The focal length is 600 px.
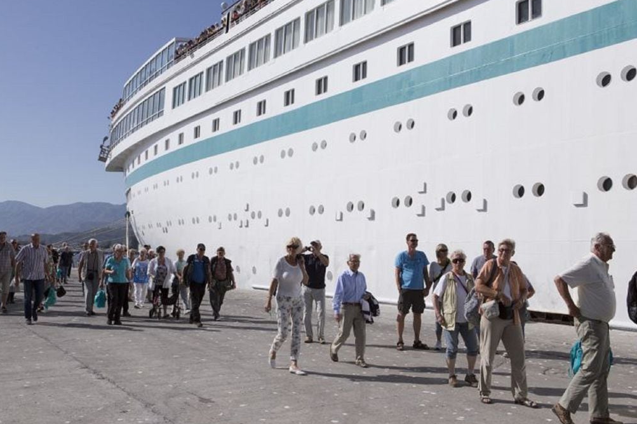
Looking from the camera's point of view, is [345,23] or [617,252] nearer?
[617,252]

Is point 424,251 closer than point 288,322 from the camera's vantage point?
No

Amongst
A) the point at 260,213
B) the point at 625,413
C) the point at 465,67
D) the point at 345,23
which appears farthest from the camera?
the point at 260,213

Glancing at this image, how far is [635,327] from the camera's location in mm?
9675

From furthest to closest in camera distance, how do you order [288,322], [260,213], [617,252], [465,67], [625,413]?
1. [260,213]
2. [465,67]
3. [617,252]
4. [288,322]
5. [625,413]

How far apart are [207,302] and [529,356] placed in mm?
10616

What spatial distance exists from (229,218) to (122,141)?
51.4ft

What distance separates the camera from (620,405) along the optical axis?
19.5ft

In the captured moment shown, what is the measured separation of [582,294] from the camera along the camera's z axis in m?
5.26

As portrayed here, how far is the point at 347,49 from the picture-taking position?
53.3ft

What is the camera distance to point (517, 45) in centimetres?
1197

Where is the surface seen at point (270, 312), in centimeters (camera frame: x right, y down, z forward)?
(-114, 241, 1446)

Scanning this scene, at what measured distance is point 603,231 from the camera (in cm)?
1007

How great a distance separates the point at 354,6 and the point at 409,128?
434cm

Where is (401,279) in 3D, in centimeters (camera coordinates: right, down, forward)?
(130, 105, 942)

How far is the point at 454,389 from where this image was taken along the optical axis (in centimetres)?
659

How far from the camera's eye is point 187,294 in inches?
565

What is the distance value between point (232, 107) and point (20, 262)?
11.4 meters

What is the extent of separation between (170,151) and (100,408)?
21630mm

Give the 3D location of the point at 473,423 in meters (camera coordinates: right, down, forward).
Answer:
(1.33, 1.82, 5.19)

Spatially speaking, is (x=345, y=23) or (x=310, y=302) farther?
(x=345, y=23)

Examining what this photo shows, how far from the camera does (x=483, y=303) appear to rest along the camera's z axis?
612 cm

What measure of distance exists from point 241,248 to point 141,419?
15209 mm
